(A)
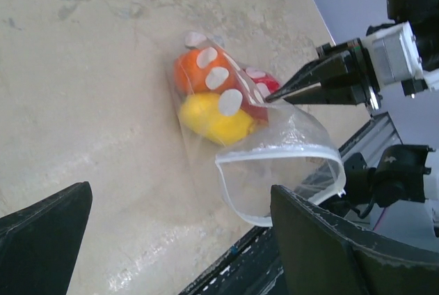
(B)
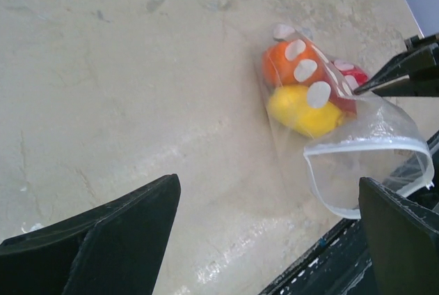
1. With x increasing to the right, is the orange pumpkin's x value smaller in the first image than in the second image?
yes
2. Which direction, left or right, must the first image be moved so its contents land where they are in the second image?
right
